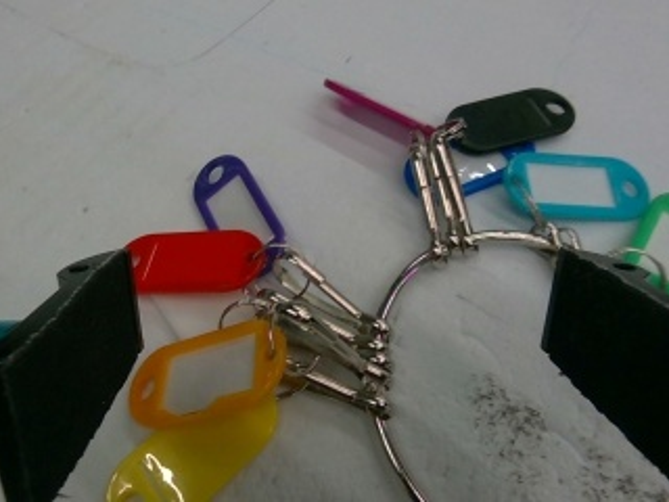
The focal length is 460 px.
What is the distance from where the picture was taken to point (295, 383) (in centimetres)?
11.6

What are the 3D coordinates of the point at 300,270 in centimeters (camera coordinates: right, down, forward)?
(-1.0, 0.6, 12.9)

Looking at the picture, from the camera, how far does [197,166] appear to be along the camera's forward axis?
0.16 metres

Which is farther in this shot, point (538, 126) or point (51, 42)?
point (51, 42)

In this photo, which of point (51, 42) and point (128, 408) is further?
point (51, 42)

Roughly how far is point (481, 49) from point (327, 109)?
73 millimetres

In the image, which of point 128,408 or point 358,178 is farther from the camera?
point 358,178

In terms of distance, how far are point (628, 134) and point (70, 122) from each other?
0.21m

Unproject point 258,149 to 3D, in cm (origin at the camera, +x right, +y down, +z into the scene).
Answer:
(-2.8, -3.7, 16.4)

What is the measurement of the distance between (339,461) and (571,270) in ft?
0.22

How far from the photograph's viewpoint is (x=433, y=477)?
0.361 feet

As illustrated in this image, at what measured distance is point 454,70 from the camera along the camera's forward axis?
0.611 ft

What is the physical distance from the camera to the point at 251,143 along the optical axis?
165 millimetres

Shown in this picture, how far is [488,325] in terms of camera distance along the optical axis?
13.1 cm

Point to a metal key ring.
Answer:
(404, 283)

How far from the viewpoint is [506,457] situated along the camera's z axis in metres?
0.11

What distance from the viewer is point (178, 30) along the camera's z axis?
0.660 ft

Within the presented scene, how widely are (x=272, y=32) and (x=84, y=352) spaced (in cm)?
17.3
